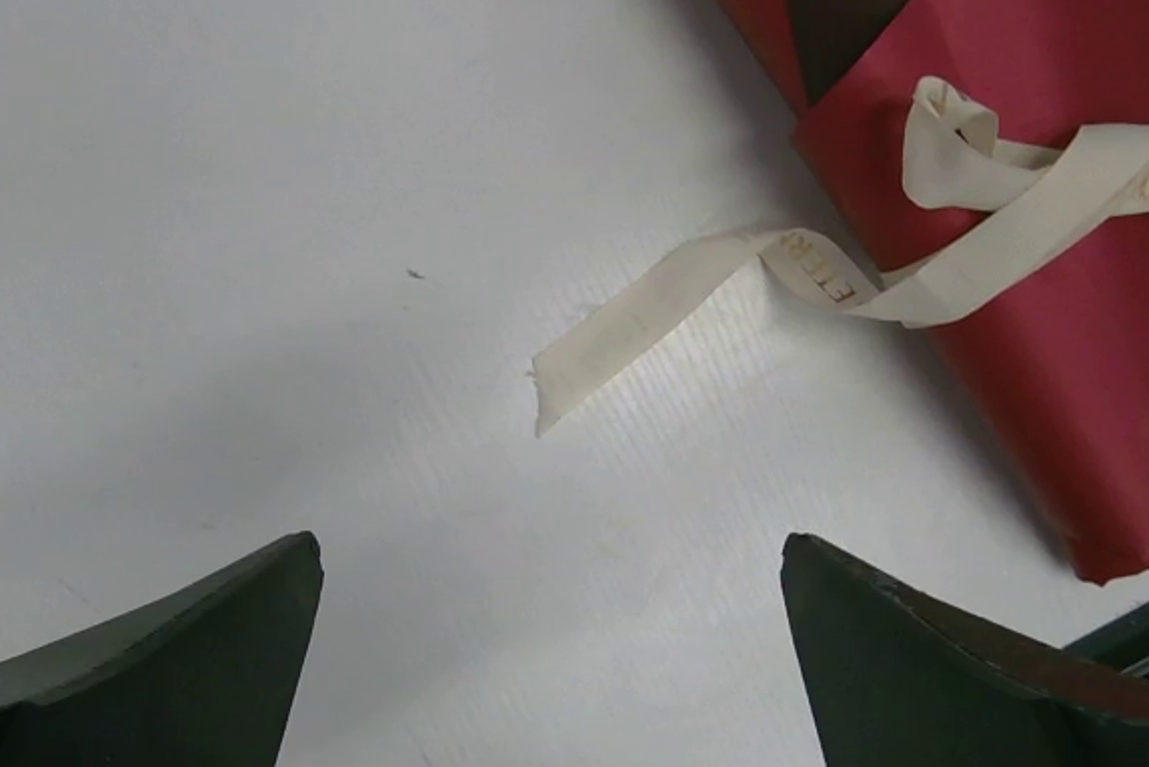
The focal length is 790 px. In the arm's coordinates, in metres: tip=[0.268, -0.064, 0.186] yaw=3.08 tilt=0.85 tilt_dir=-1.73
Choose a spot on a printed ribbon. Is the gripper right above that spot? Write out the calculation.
Printed ribbon: pixel (1047, 197)
Where the gripper would land: (505, 486)
Gap right in the picture ≈ 0.167 m
Gap up in the picture ≈ 0.096 m
Picture right, in the arm's axes = (cos(yaw), sin(yaw)) = (cos(3.08), sin(3.08)) = (-0.998, 0.062)
Picture up, in the arm's axes = (-sin(yaw), cos(yaw)) = (-0.062, -0.998)
Move = gap right × picture right + gap up × picture up = 0.167 × (-0.998, 0.062) + 0.096 × (-0.062, -0.998) = (-0.173, -0.085) m
New position = tip + move = (0.268, -0.064) + (-0.173, -0.085) = (0.095, -0.149) m
Length of the move = √((-0.173)² + (-0.085)²) = 0.193 m
Lined up (within 0.02 m)? 0.193 ≥ 0.02, so no
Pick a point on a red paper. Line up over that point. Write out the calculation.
Red paper: pixel (1075, 363)
Where the gripper would land: (505, 486)
Gap right in the picture ≈ 0.198 m
Gap up in the picture ≈ 0.047 m
Picture right, in the arm's axes = (cos(yaw), sin(yaw)) = (cos(3.08), sin(3.08)) = (-0.998, 0.062)
Picture up, in the arm's axes = (-sin(yaw), cos(yaw)) = (-0.062, -0.998)
Move = gap right × picture right + gap up × picture up = 0.198 × (-0.998, 0.062) + 0.047 × (-0.062, -0.998) = (-0.201, -0.035) m
New position = tip + move = (0.268, -0.064) + (-0.201, -0.035) = (0.067, -0.099) m
Length of the move = √((-0.201)² + (-0.035)²) = 0.204 m
Lined up already (within 0.02 m)? 0.204 ≥ 0.02, so no
